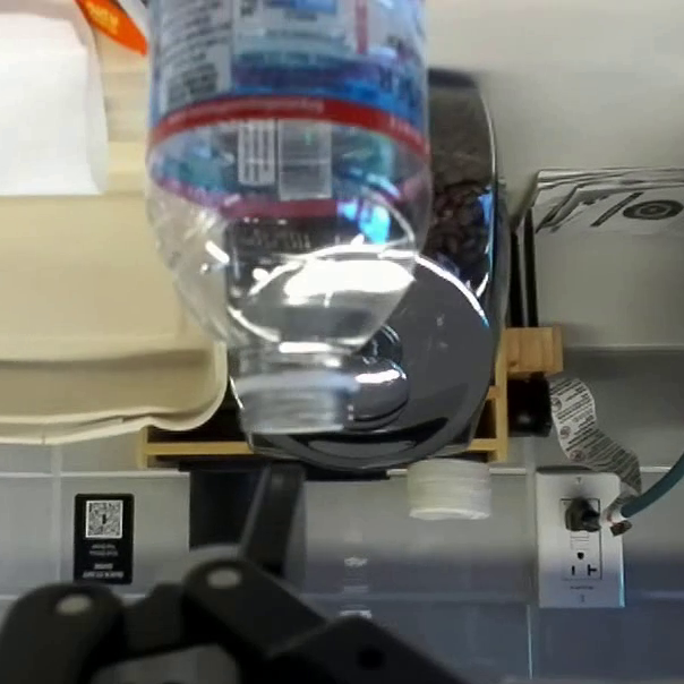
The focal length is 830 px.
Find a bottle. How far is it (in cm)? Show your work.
Pixel: (289, 205)
Edge pixels: (151, 216), (427, 216)
Span in the image = 427 − 151 = 276 px
Real span ≈ 5.9 cm
Distance = focal length × real span / span in the image = 830 × 5.9 / 276 = 17.7 cm
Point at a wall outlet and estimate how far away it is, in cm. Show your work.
Pixel: (581, 556)
Edge pixels: (537, 541), (622, 538)
Span in the image = √((622 − 537)² + (541 − 538)²) = 85 px
Real span ≈ 6.8 cm
Distance = focal length × real span / span in the image = 830 × 6.8 / 85 = 66.4 cm
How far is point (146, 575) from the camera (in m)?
0.689
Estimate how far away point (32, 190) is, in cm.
37.2
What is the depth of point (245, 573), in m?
0.118
